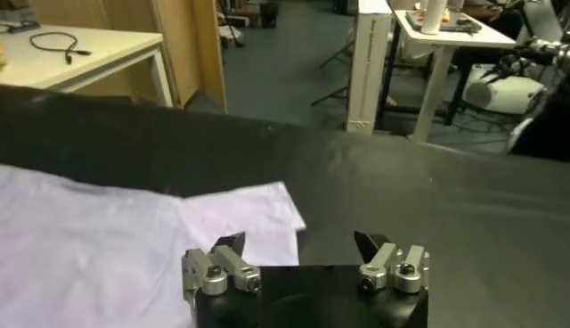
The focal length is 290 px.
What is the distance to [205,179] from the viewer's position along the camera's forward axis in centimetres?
43.7

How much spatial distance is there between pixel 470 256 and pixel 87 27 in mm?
2573

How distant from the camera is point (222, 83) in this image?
224.1 cm

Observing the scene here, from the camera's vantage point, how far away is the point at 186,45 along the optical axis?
2119 millimetres

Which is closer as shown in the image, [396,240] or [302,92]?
[396,240]

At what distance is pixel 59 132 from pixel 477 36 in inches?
51.19

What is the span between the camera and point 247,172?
1.474ft

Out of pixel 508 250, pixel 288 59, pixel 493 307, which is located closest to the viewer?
pixel 493 307

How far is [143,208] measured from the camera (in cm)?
38.7

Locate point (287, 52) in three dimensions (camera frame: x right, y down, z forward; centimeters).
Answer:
(0.5, -148.8, 374.2)

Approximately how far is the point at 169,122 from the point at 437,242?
0.504 metres

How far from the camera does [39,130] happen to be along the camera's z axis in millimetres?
566

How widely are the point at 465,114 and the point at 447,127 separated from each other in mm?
294

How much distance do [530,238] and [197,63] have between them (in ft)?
7.768

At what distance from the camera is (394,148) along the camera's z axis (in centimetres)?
49.0

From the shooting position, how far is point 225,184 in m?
0.427

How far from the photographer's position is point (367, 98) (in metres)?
1.166

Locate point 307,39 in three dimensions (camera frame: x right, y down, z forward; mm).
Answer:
(303, -1868, 4238)

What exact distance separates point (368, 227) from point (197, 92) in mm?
2302

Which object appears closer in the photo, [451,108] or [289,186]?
[289,186]

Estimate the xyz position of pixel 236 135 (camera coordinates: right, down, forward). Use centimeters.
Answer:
(-9.2, -6.1, 53.5)

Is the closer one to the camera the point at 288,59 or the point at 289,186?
the point at 289,186

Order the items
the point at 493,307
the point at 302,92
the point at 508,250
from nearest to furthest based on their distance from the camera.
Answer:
the point at 493,307 → the point at 508,250 → the point at 302,92
